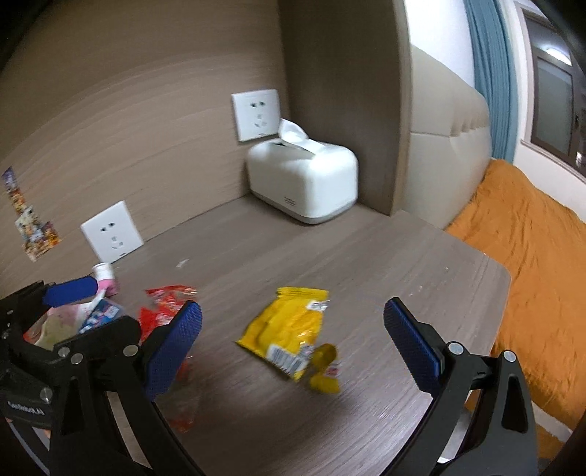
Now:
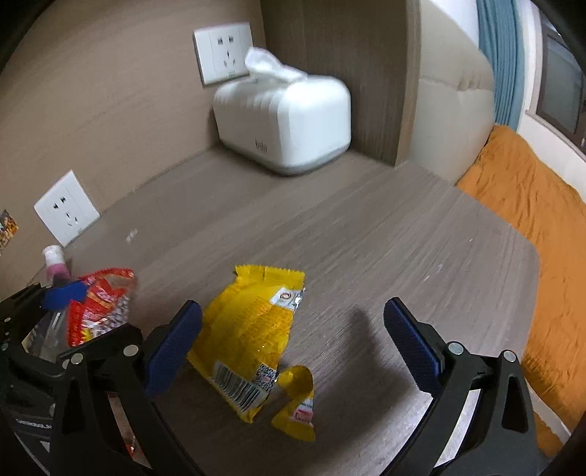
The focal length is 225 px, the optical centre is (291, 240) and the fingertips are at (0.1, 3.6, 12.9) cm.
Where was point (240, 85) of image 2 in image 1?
[271, 147]
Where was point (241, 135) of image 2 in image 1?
[272, 190]
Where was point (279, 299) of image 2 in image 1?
[312, 306]
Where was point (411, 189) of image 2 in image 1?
[403, 233]
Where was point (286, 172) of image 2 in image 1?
[309, 221]
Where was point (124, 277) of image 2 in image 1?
[186, 293]
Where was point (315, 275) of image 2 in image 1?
[334, 292]
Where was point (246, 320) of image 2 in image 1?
[292, 318]
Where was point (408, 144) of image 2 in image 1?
[401, 196]
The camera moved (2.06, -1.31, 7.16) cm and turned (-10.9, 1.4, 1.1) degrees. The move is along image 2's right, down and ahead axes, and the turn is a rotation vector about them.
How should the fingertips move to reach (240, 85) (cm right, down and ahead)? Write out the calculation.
In image 1: (271, 147)
Lens distortion: too large to triangulate
Depth by eye ≈ 20.7 cm
Right of the camera ≈ -5.8 cm
Down from the camera ≈ -17.7 cm
Offset = (right, down, depth) − fingertips = (-5.8, -17.7, 20.7) − (0.1, 3.6, 12.9) = (-5.9, -21.3, 7.8) cm
Is that point where the fingertips would close? no
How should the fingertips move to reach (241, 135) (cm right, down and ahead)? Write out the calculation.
In image 1: (272, 190)
Lens distortion: too large to triangulate
Depth by eye ≈ 23.8 cm
Right of the camera ≈ -5.9 cm
Down from the camera ≈ -12.3 cm
Offset = (right, down, depth) − fingertips = (-5.9, -12.3, 23.8) − (0.1, 3.6, 12.9) = (-6.0, -15.9, 10.9) cm
Is that point where the fingertips would close? no
